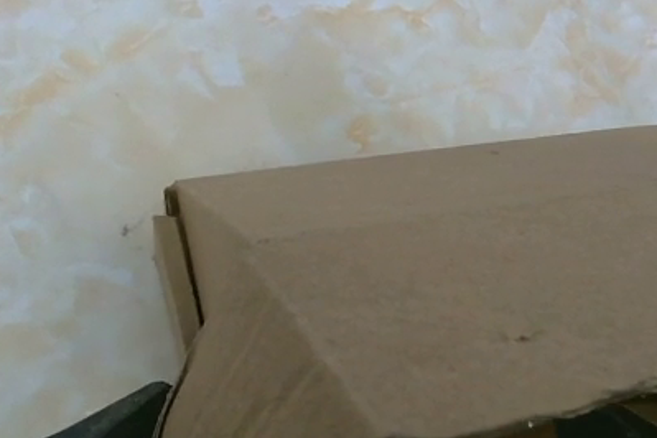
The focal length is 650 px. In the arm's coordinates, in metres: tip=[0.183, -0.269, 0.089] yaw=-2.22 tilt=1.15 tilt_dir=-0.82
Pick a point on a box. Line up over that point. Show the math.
Box: at (516, 297)
Going straight down, the gripper lands at: (363, 396)
Gap right in the image ≈ -0.003 m
Gap up in the image ≈ 0.005 m
Image right, in the arm's axes = (cos(yaw), sin(yaw)) = (cos(-2.22), sin(-2.22)) = (-0.605, -0.797)
Image up, in the arm's axes = (-sin(yaw), cos(yaw)) = (0.797, -0.605)
Move = gap right * image right + gap up * image up = -0.003 * (-0.605, -0.797) + 0.005 * (0.797, -0.605) = (0.006, -0.001) m
Target = tip + move = (0.183, -0.269) + (0.006, -0.001) = (0.189, -0.270) m
Distance to move = sqrt(0.006^2 + (-0.001)^2) = 0.006 m
Already lined up (within 0.02 m)? 0.006 < 0.02, so yes
